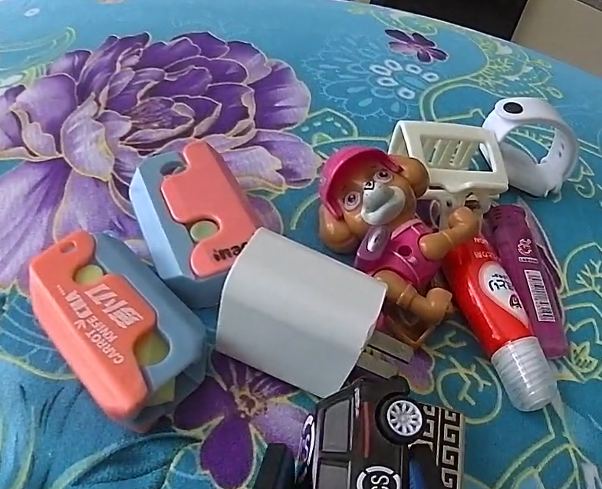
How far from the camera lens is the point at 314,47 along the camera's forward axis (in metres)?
0.294

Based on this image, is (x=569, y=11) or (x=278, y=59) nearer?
(x=278, y=59)

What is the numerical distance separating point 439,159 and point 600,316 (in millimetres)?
105

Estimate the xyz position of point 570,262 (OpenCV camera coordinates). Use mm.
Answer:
(133, 4, 207)

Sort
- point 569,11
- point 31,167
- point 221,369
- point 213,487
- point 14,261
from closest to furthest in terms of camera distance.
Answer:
point 213,487
point 221,369
point 14,261
point 31,167
point 569,11

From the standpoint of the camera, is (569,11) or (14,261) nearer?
(14,261)

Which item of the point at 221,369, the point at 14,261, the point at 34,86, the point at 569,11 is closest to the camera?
the point at 221,369

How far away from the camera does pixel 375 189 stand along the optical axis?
16.6 cm

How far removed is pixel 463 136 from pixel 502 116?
23 millimetres

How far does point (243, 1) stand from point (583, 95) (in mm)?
281

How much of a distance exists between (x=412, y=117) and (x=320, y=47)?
0.086 metres

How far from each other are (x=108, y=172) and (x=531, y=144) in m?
0.239

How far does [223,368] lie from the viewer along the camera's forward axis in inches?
5.84

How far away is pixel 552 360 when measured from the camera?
0.550 ft

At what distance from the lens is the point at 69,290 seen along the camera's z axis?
0.458ft

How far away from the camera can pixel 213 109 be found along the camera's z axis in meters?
0.243

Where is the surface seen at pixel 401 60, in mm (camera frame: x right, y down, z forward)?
(64, -127, 296)

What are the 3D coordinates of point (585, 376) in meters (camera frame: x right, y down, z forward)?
(0.118, 0.051, 0.163)

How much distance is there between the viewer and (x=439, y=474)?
0.094 metres

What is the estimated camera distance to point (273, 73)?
27.0 centimetres

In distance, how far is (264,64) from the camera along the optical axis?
0.902 feet

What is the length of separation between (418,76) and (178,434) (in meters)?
0.253

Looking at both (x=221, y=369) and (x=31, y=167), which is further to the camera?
(x=31, y=167)
